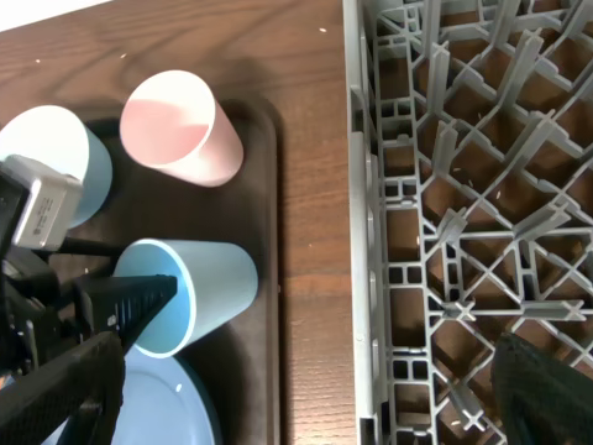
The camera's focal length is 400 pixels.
Prompt: Could you estimate how far the light-blue cup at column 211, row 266 is from the gripper's fingertips in each direction? Please give signed x, y, z in inches, where the axes are x right, y down, z forward.
Response: (-2.7, -0.1, 7.0)

